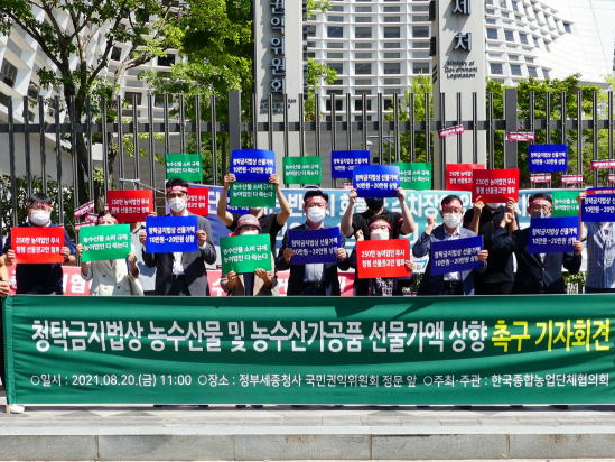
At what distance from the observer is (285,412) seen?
19.1 ft

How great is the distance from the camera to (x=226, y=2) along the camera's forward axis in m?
21.4

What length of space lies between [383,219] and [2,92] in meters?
23.9

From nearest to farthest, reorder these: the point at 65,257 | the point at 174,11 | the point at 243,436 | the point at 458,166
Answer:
the point at 243,436
the point at 65,257
the point at 458,166
the point at 174,11

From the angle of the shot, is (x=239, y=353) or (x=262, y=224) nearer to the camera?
(x=239, y=353)

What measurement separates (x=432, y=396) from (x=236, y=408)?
1.68 m

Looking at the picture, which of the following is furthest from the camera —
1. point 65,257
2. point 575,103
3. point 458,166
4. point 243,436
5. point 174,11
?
point 575,103

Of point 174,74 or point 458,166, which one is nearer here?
point 458,166

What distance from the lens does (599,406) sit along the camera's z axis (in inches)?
234

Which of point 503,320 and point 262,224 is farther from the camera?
point 262,224

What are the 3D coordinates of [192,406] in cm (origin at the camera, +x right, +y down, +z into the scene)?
(-102, 154, 614)

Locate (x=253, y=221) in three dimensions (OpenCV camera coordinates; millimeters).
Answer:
(-479, -85, 6205)

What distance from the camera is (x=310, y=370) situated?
5.68 m

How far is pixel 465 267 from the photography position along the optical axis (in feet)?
18.8

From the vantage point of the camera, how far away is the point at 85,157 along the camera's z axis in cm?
1308

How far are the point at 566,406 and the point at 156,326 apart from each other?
3549mm

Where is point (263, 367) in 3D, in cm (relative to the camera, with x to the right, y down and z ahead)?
(-36, 111, 569)

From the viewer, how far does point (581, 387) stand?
5.65 metres

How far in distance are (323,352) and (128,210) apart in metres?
2.57

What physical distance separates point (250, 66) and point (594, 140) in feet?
52.3

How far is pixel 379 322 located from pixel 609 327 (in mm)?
1877

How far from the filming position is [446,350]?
5.64 m

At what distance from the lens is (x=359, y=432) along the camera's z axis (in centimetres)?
517
